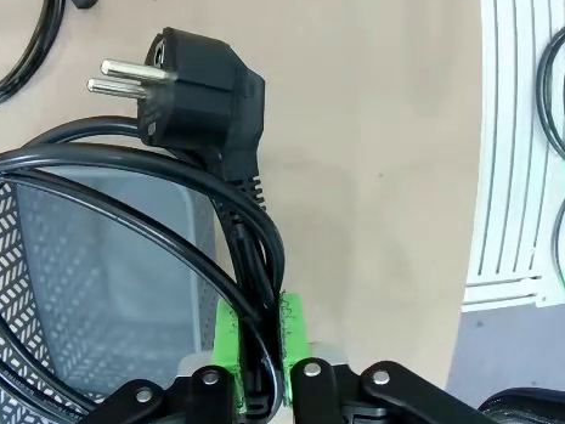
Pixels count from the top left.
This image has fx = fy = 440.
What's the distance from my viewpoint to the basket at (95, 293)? 418mm
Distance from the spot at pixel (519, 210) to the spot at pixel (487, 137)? 122mm
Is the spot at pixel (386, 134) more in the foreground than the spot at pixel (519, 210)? Yes
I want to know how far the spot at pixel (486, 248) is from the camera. 580mm
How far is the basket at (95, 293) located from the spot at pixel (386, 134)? 324mm
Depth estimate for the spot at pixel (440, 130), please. 374mm
